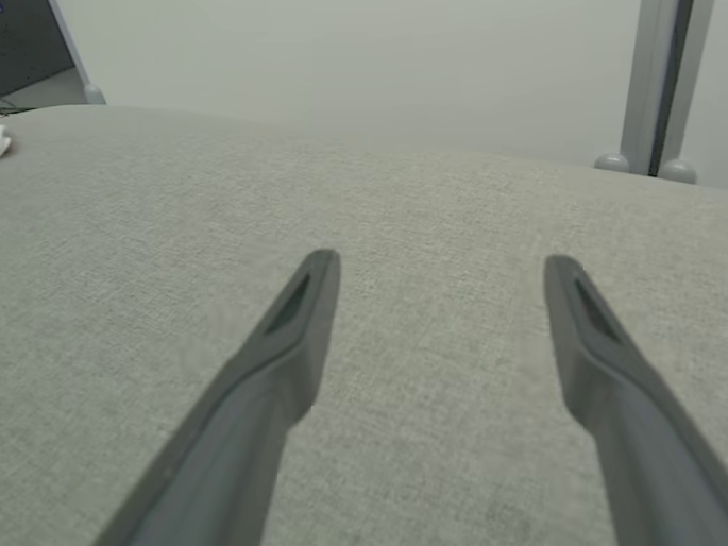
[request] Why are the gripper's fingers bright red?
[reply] The gripper's fingers are not red; they are grey.
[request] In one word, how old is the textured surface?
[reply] Unknown; the photo can't show its age.
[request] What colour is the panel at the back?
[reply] Off-white
[request] The spot at pixel (331, 39) vs the spot at pixel (512, 106): how much deeper into the scene is the first?
[reply] 0.09 m
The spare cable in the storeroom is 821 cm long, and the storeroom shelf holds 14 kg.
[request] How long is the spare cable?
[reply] The spare cable is 821 cm long.
